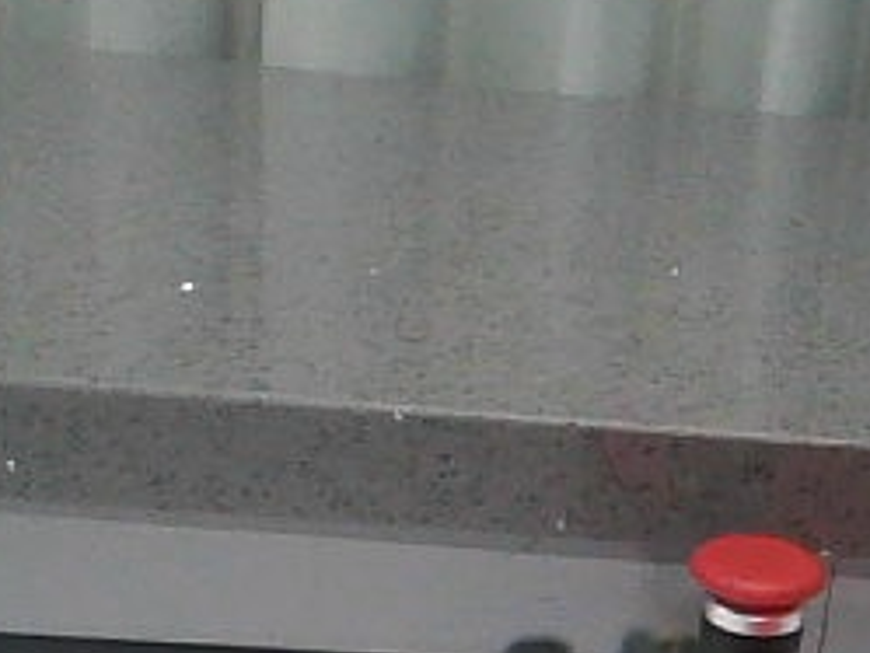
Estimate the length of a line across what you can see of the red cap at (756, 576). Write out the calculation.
True size: about 3.6 cm
Opposite edges: (697, 576), (826, 576)
Size in pixels = 826 - 697 = 129 px
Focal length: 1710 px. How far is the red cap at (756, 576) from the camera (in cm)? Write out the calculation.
Distance = focal length * true size / size in pixels = 1710 * 3.6 / 129 = 47.7 cm
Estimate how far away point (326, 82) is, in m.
1.09
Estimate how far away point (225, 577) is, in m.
0.55
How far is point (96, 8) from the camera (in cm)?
110.7
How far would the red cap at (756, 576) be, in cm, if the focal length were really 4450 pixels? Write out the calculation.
Distance = focal length * true size / size in pixels = 4450 * 3.6 / 129 = 124.2 cm
